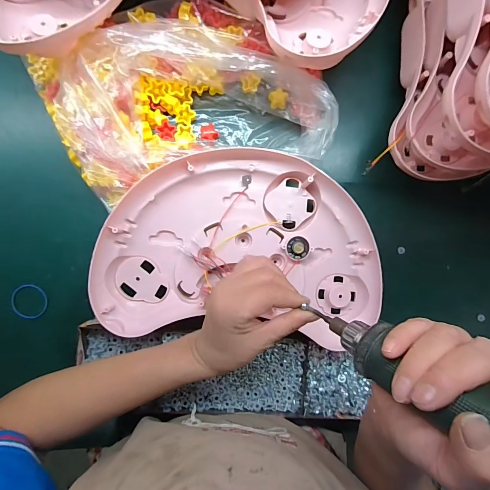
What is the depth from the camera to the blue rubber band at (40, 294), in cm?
41.3
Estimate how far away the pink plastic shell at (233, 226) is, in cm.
38.6
